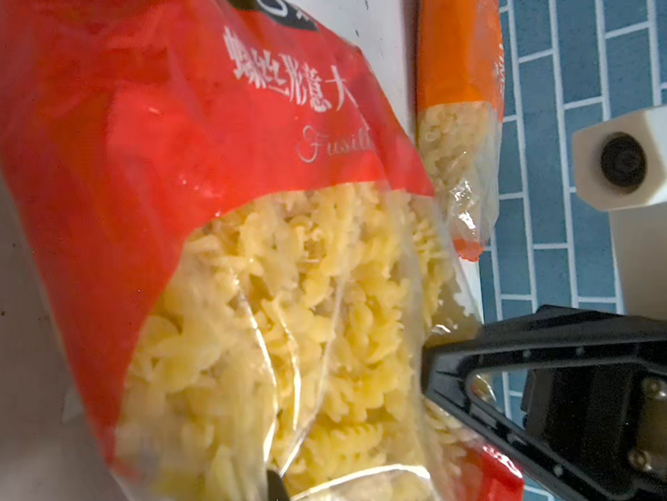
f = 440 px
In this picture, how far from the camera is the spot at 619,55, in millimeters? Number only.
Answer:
564
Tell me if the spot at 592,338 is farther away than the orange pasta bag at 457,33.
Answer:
no
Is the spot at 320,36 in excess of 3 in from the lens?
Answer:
yes
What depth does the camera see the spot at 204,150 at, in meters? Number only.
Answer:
0.087
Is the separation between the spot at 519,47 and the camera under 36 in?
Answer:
yes
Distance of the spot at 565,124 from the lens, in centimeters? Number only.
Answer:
59.3
